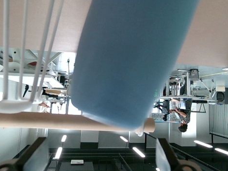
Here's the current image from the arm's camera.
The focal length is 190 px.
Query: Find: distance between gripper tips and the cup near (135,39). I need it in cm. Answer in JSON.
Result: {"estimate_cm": 9.3}
